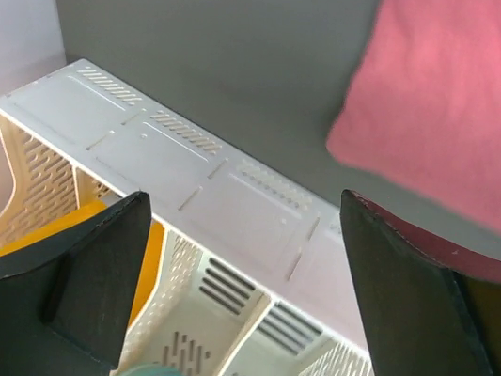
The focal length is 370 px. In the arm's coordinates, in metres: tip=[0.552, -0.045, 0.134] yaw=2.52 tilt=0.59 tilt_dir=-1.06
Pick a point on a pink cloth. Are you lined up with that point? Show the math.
Pink cloth: pixel (438, 117)
Where the gripper would land: (338, 93)
Gap right in the picture: about 0.058 m
Gap up in the picture: about -0.002 m
Picture right, in the arm's axes = (cos(yaw), sin(yaw)) = (cos(2.52), sin(2.52)) = (-0.813, 0.582)
Picture up, in the arm's axes = (-sin(yaw), cos(yaw)) = (-0.582, -0.813)
Move = gap right * picture right + gap up * picture up = 0.058 * (-0.813, 0.582) + (-0.002) * (-0.582, -0.813) = (-0.046, 0.035) m
New position = tip + move = (0.552, -0.045) + (-0.046, 0.035) = (0.506, -0.010) m
Length of the move = sqrt((-0.046)^2 + 0.035^2) = 0.058 m
Lined up (within 0.02 m)? 0.058 >= 0.02, so no
